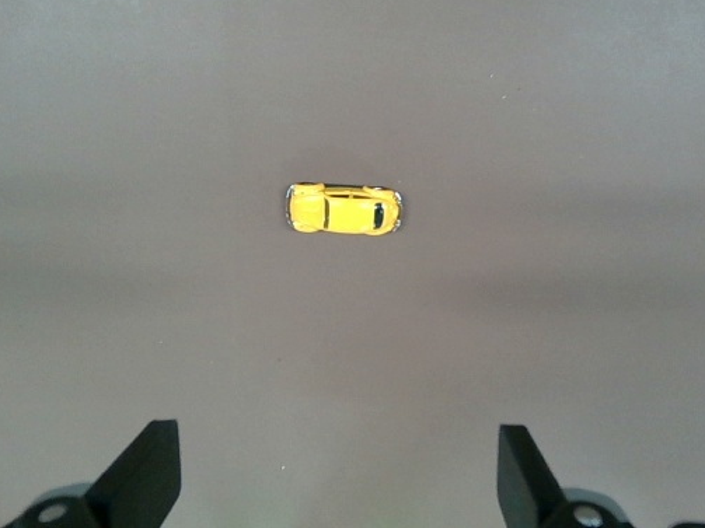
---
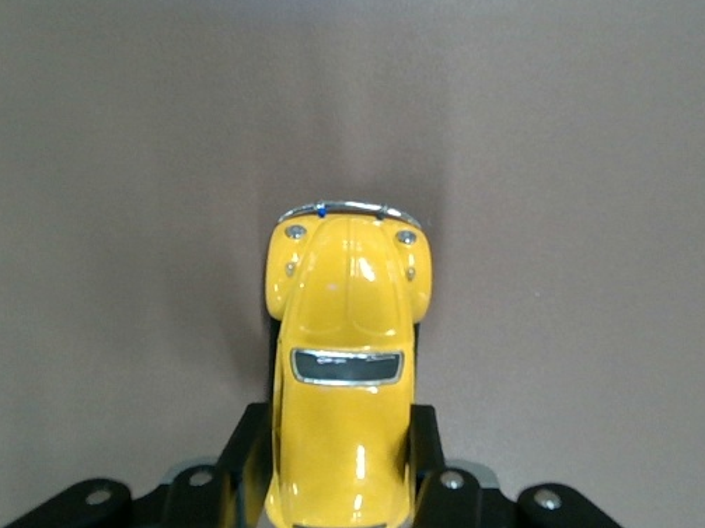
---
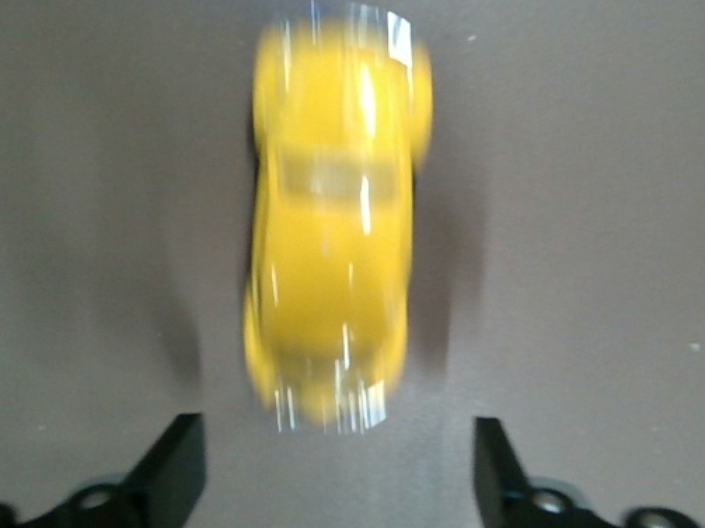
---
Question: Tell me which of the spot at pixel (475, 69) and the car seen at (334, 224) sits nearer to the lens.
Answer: car seen at (334, 224)

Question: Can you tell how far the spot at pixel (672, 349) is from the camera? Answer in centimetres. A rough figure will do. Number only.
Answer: 17

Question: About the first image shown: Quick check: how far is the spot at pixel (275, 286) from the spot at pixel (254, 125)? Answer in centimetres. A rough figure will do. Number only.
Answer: 17

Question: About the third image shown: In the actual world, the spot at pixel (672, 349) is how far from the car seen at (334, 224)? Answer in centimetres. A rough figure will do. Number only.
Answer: 12

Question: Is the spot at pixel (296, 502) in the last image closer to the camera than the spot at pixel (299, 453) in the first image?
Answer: yes

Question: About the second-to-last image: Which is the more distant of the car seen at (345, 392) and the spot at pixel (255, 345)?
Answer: spot at pixel (255, 345)

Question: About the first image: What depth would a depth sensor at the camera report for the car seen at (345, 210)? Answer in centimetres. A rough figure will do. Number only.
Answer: 51

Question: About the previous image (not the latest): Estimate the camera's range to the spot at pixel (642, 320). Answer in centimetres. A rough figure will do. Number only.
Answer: 17

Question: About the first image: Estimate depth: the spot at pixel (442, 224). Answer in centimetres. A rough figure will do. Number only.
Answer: 54

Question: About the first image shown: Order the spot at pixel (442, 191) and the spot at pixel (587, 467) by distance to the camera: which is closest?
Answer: spot at pixel (442, 191)

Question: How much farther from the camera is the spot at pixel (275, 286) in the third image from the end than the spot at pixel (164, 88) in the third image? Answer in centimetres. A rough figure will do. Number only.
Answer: 42

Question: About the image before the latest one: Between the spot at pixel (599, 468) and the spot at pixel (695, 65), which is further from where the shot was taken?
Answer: spot at pixel (599, 468)

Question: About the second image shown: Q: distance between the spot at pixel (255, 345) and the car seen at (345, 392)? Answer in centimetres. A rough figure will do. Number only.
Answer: 4

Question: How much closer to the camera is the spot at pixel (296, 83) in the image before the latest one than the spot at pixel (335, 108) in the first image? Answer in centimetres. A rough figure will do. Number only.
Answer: 35

